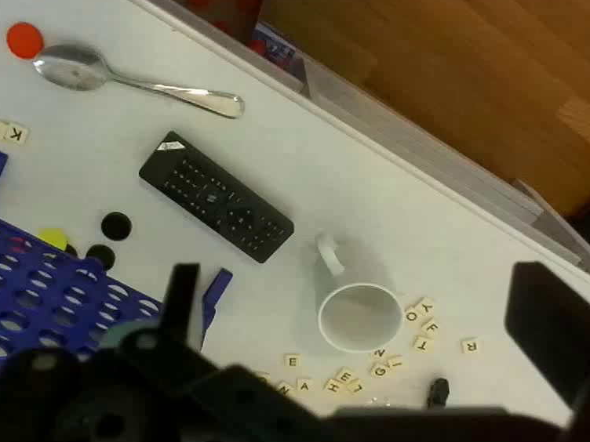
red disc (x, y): (23, 41)
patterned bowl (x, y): not in frame
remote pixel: (216, 197)
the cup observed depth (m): 0.597
